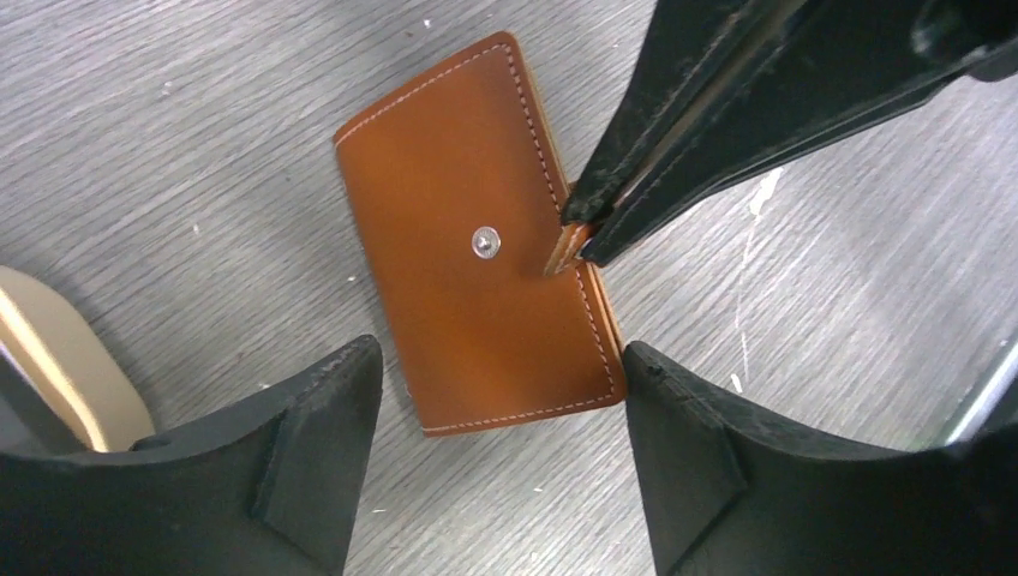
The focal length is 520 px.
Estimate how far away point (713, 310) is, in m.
0.223
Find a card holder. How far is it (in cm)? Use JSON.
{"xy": [503, 329], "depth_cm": 14.6}
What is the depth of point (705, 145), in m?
0.086
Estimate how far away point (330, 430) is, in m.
0.107
